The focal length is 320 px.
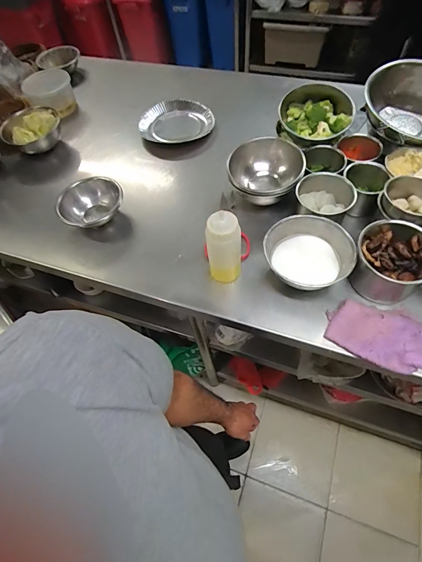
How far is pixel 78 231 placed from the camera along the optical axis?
789 millimetres

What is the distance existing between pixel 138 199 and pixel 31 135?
0.36 meters

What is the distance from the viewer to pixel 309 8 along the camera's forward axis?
6.251ft

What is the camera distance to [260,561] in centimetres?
109.2

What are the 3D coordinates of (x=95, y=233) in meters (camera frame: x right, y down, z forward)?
(-0.282, -0.117, 0.787)

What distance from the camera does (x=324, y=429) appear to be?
1.25 metres

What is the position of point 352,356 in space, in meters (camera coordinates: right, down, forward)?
(0.254, 0.136, 0.579)

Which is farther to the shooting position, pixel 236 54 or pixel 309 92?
pixel 236 54

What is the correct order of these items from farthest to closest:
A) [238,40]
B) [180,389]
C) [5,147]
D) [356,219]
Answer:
[238,40]
[5,147]
[356,219]
[180,389]

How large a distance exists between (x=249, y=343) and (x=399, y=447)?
2.678ft

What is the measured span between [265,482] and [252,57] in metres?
2.50

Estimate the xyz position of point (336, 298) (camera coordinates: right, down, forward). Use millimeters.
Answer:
(250, 35, 640)

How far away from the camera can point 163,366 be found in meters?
0.36

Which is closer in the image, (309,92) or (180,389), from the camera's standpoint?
(180,389)

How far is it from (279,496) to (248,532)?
0.16 meters

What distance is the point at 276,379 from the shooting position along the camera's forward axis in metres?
1.13

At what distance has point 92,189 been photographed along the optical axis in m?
0.80

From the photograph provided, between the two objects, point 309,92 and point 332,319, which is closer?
point 332,319

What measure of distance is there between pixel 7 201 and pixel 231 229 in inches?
31.29

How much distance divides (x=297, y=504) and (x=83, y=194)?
1.26 metres

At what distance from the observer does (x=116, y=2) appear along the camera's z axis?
2161 millimetres

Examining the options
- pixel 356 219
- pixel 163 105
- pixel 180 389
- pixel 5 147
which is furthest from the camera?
pixel 163 105

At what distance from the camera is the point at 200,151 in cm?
88.2
